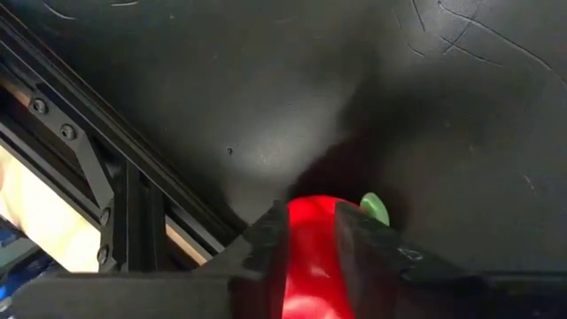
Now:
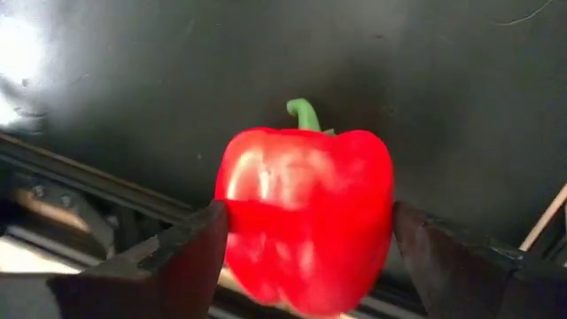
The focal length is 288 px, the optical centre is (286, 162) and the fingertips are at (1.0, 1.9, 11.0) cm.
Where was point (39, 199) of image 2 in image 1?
[37, 114]
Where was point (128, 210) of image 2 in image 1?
[134, 167]
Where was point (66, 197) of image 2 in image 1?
[69, 127]
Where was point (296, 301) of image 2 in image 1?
out of view
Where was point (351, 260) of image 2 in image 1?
out of view
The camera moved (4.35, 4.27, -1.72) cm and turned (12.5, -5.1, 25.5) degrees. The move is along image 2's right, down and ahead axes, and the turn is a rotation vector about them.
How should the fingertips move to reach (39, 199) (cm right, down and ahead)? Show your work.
Match in image 1: (37, 114)
Lens distortion: small
Corrected for the turn = (37, 114) rotated by (-12.5, 5.1, -25.5) degrees = (89, 278)
Parallax in y = 278 − 199 = 79 px
Pixels from centre = 278 − 162 = 116 px
Depth = (focal length × move down − pixels from centre × move ahead) / parallax = (288 × 4.27 − 116 × (-1.72)) / 79 = (1229.76 − (-199.52)) / 79 = 1429.28 / 79 = 18.1 cm
Right of the camera ≈ -15.7 cm
Down from the camera ≈ 2.4 cm
From the fingertips = (right, down, depth) − fingertips = (-15.7, 2.4, 18.1) − (1.0, 1.9, 11.0) = (-16.7, 0.5, 7.1) cm
Between the fingers? no
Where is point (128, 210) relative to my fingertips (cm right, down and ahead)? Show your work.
Match in image 1: (134, 167)
Lens distortion: small
Corrected for the turn = (134, 167) rotated by (-12.5, 5.1, -25.5) degrees = (189, 289)
Parallax in y = 289 − 210 = 79 px
Pixels from centre = 289 − 162 = 127 px
Depth = (focal length × move down − pixels from centre × move ahead) / parallax = (288 × 4.27 − 127 × (-1.72)) / 79 = (1229.76 − (-218.44)) / 79 = 1448.2 / 79 = 18.3 cm
Right of the camera = (x − centre x) × depth / focal length = (128 − 286) × 18.3 / 288 = -10.0 cm
Down from the camera = (y − centre y) × depth / focal length = (210 − 162) × 18.3 / 288 = 3.1 cm
From the fingertips = (right, down, depth) − fingertips = (-10.0, 3.1, 18.3) − (1.0, 1.9, 11.0) = (-11.0, 1.2, 7.3) cm
Between the fingers? no
